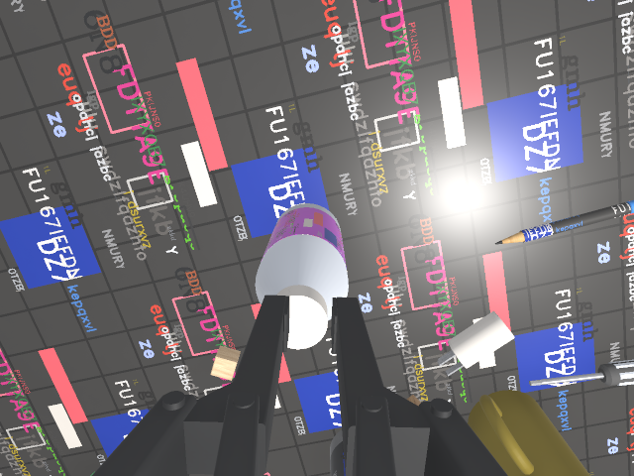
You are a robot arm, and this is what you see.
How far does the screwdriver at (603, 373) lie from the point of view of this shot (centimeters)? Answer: around 37.8 cm
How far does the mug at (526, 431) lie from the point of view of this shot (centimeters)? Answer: around 34.8 cm
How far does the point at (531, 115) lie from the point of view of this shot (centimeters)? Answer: around 32.7 cm
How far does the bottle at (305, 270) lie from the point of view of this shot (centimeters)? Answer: around 23.3 cm
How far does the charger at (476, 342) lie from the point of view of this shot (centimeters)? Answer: around 35.5 cm
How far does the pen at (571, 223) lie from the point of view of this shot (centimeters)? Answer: around 34.1 cm
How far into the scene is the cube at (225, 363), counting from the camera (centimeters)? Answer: around 37.1 cm
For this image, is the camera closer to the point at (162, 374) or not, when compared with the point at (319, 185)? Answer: no
